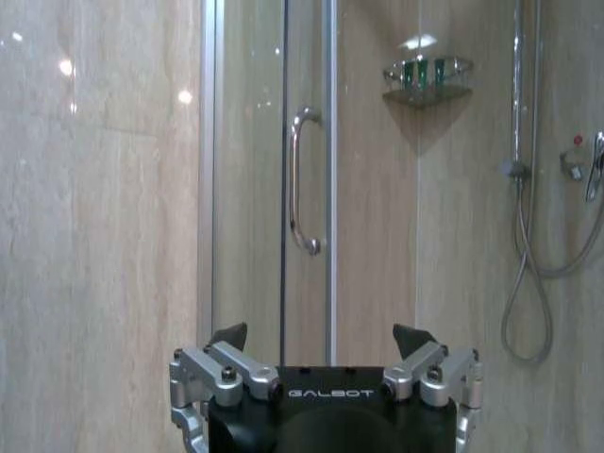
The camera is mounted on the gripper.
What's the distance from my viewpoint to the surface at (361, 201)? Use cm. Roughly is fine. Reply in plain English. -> From the viewpoint of this photo, the surface at (361, 201) is 109 cm away.
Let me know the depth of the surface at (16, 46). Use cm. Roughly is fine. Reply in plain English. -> Along the camera's viewing axis, the surface at (16, 46) is 59 cm out.
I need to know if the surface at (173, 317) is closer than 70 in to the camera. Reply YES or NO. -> YES.
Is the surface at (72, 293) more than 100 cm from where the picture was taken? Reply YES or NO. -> NO.
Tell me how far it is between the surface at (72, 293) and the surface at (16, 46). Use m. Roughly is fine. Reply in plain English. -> distance from the surface at (72, 293) to the surface at (16, 46) is roughly 0.37 m
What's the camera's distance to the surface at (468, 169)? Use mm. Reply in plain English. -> Looking through the camera, the surface at (468, 169) is about 1067 mm away.
